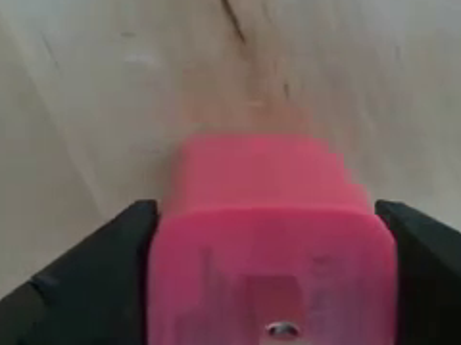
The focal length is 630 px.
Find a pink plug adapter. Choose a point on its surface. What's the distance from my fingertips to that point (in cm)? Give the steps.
Where the fingertips would meet: pixel (278, 232), depth ≈ 10.9 cm
Pink plug adapter: pixel (273, 246), depth ≈ 7.9 cm
Forward = object depth - fingertip depth = 7.9 - 10.9 = -3.0 cm
Right of the fingertips ≈ -0.3 cm
Down from the fingertips ≈ -0.3 cm
Total distance = √(forward² + right² + down²) = √((-3.0)² + (-0.3)² + (-0.3)²) = 3.0 cm
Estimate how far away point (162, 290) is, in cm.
8.0
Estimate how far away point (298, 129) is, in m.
0.116
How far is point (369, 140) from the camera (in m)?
0.116
